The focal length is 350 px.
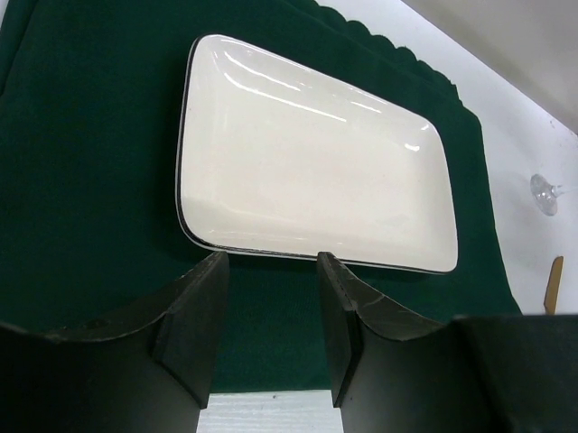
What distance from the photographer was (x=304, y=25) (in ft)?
1.092

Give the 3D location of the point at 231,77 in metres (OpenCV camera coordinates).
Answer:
(-0.042, -0.102, 0.248)

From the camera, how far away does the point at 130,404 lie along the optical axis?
0.063 metres

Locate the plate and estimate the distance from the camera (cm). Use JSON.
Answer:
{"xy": [312, 157], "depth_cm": 27.7}

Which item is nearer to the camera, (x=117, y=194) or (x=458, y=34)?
(x=117, y=194)

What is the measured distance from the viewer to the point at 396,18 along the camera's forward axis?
0.449 m

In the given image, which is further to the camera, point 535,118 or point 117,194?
point 535,118

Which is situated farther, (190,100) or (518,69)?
(518,69)

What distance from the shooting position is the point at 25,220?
0.175 m

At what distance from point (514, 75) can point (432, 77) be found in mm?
285

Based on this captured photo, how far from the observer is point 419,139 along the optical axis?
342mm

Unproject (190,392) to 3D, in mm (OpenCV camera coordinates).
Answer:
(-27, 46, 94)

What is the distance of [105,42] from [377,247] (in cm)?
24.1

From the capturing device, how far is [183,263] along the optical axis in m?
0.213

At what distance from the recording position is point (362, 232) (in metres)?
0.282

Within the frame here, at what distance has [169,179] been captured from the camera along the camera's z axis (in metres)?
0.225

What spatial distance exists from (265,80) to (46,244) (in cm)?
17.9

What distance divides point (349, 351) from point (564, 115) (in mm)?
825
